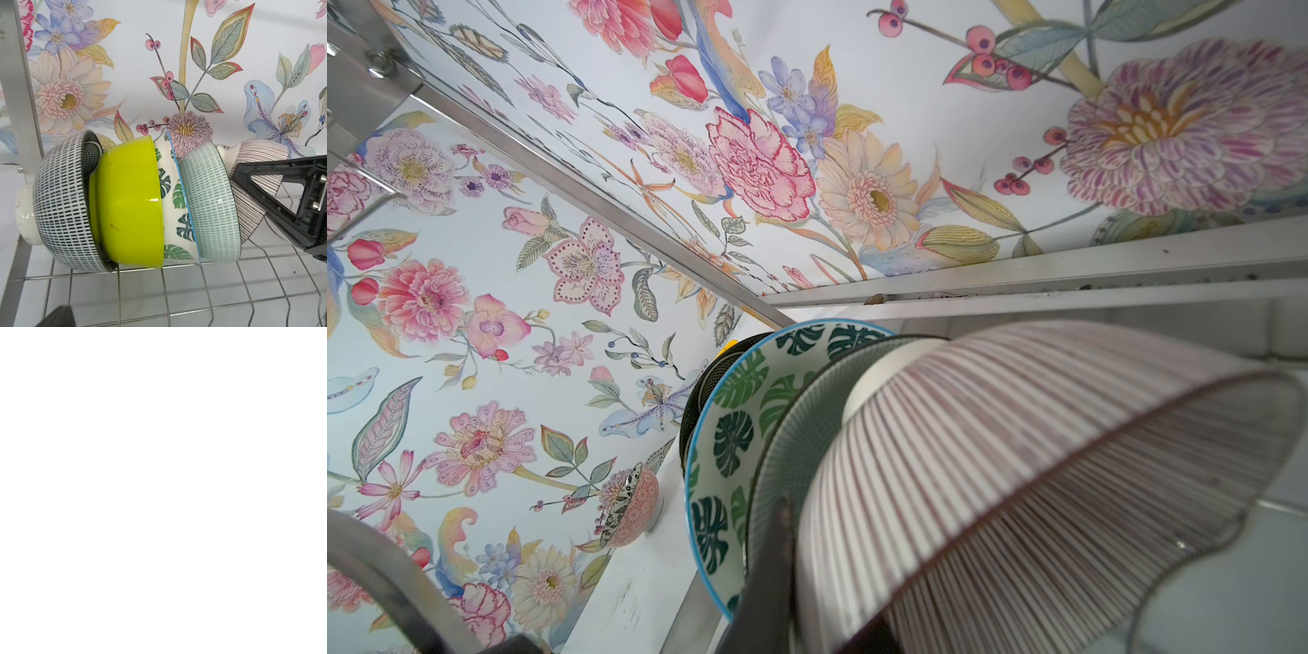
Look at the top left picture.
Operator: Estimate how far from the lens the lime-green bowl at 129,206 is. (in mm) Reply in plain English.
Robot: The z-distance from the camera to the lime-green bowl at 129,206 is 187 millimeters.
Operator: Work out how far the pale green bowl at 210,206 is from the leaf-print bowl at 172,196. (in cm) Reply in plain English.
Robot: The vector from the pale green bowl at 210,206 to the leaf-print bowl at 172,196 has a length of 4 centimeters.
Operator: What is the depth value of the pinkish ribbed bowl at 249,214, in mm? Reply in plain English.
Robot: The distance between the lens and the pinkish ribbed bowl at 249,214 is 222 millimeters.
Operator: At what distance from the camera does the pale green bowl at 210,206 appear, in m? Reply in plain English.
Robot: The depth of the pale green bowl at 210,206 is 0.21 meters.
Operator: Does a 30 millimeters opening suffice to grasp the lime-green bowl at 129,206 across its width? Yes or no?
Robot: no
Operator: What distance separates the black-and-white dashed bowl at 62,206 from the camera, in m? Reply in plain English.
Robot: The black-and-white dashed bowl at 62,206 appears at a camera distance of 0.17 meters.
